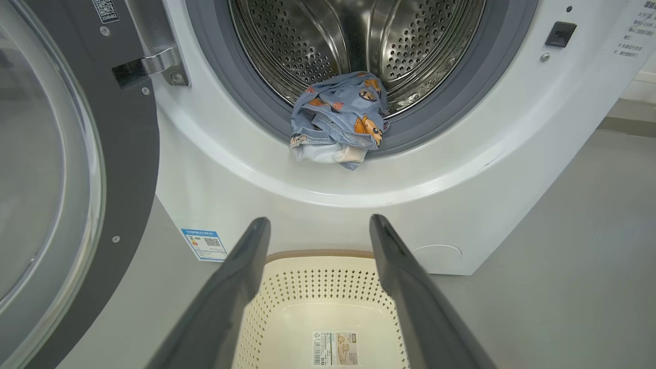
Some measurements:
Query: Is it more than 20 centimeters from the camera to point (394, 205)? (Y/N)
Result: Y.
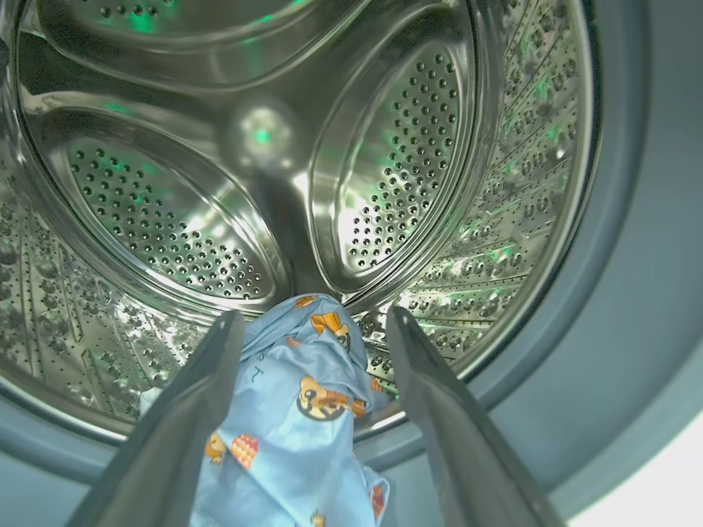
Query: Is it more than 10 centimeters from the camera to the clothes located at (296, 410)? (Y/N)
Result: Y.
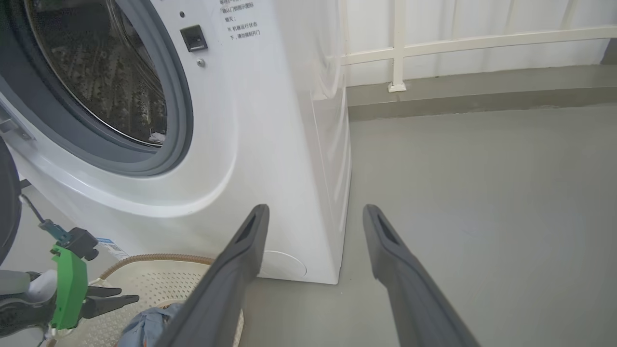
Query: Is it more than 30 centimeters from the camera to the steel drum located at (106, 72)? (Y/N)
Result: Y.
